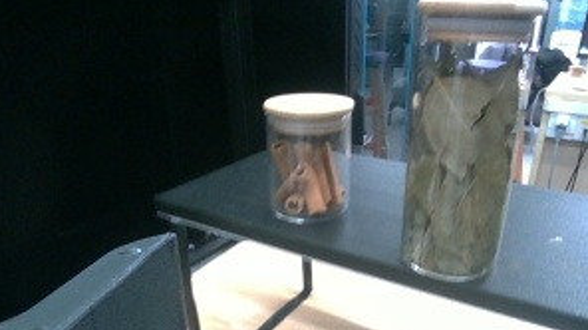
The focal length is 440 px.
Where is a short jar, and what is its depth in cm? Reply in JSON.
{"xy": [308, 160], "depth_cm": 31.1}
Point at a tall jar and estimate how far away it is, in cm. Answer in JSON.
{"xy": [463, 138], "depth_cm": 22.9}
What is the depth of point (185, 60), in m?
1.280
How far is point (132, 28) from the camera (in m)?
1.123
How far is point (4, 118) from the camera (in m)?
0.945
